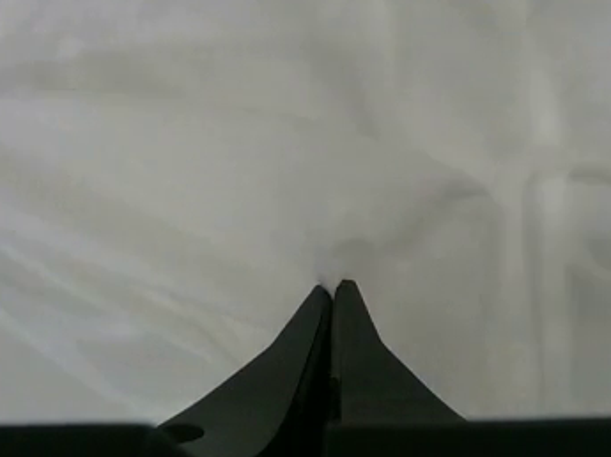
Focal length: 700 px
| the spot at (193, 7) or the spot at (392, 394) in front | The spot at (392, 394) |
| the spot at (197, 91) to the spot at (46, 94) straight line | 3in |
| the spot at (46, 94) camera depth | 12in |
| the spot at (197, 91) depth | 10in |
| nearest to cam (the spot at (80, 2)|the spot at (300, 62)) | The spot at (300, 62) |
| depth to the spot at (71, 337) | 12in |
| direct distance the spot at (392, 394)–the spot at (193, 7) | 8in |
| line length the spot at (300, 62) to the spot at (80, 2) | 4in |
